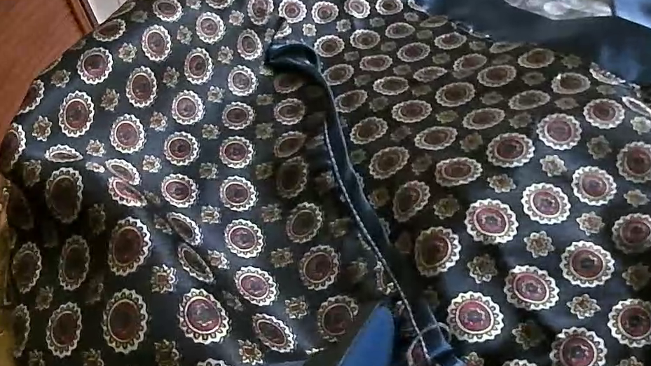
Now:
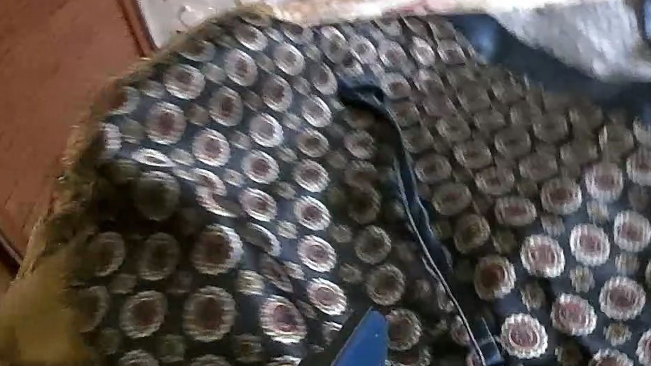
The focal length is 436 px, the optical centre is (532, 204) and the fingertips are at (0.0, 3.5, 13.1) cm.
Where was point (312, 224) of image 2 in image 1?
[238, 204]
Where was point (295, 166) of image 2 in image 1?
[218, 143]
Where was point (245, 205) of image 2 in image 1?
[164, 193]
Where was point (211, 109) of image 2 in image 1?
[126, 92]
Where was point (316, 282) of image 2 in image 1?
[242, 271]
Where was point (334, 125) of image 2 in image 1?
[260, 93]
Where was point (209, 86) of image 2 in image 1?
[122, 67]
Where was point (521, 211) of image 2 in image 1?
[463, 170]
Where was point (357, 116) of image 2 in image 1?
[285, 80]
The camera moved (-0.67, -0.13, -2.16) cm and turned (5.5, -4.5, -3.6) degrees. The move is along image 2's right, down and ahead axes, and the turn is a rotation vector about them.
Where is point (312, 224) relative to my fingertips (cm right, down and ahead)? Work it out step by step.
Same point in image 1: (238, 204)
Lens distortion: too large to triangulate
Depth by eye ≈ 16.2 cm
Right of the camera ≈ -9.0 cm
Down from the camera ≈ 0.8 cm
From the fingertips = (right, down, depth) - fingertips = (-9.0, 0.8, 16.2) - (0.0, 3.5, 13.1) = (-9.0, -2.7, 3.1) cm
Between the fingers? no
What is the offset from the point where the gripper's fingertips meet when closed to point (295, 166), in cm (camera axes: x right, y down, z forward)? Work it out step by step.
Same point in image 1: (218, 143)
Lens distortion: too large to triangulate
Depth by eye ≈ 17.0 cm
Right of the camera ≈ -10.4 cm
Down from the camera ≈ -1.6 cm
From the fingertips = (right, down, depth) - fingertips = (-10.4, -1.6, 17.0) - (0.0, 3.5, 13.1) = (-10.4, -5.1, 3.9) cm
Between the fingers? no
